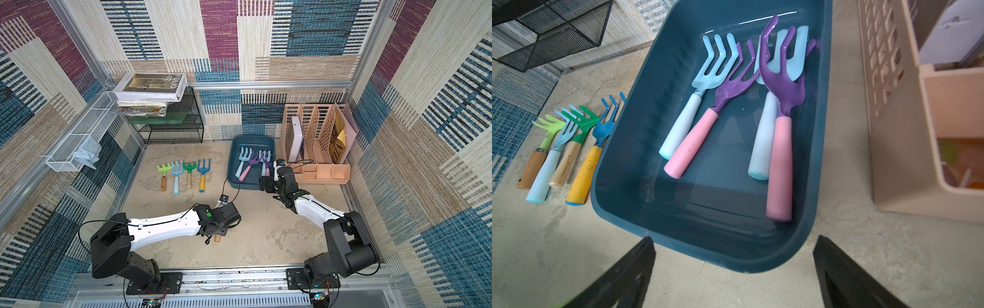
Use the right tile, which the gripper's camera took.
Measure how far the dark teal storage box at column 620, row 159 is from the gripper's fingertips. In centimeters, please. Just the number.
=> 20.8
